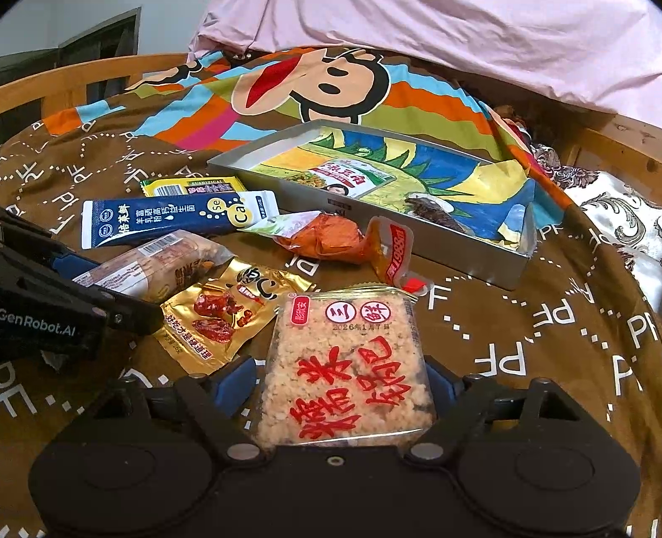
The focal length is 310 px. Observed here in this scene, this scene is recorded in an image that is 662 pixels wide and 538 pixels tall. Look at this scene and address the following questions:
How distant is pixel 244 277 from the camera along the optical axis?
0.669 feet

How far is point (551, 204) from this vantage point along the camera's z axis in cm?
29.6

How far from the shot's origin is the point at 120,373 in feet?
0.421

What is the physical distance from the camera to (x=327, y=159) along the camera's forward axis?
42.4cm

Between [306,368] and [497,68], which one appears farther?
[497,68]

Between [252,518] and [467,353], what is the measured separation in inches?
6.10

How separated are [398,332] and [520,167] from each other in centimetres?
36.7

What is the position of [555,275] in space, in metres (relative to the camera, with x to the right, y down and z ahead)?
(0.180, 0.003, 0.205)

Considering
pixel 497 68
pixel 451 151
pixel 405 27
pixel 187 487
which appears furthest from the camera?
pixel 405 27

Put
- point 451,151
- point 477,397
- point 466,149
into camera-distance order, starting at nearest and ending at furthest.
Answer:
1. point 477,397
2. point 451,151
3. point 466,149

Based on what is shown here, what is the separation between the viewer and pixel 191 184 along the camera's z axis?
0.261 m

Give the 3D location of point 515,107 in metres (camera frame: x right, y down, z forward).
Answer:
(0.459, -0.416, 0.613)

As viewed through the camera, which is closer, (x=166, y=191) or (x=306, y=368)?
(x=306, y=368)

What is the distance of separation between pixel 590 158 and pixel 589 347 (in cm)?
62.7

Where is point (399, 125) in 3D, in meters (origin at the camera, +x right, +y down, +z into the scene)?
(0.117, -0.250, 0.495)

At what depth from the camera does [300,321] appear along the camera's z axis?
0.144 m

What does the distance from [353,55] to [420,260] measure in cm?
61.3

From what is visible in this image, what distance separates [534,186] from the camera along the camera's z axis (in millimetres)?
327

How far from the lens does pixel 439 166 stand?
42.1 centimetres

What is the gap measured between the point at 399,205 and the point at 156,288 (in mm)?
253

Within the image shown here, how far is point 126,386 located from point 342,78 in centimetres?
67.0

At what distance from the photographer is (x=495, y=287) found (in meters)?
0.224

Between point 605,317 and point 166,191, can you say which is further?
point 166,191
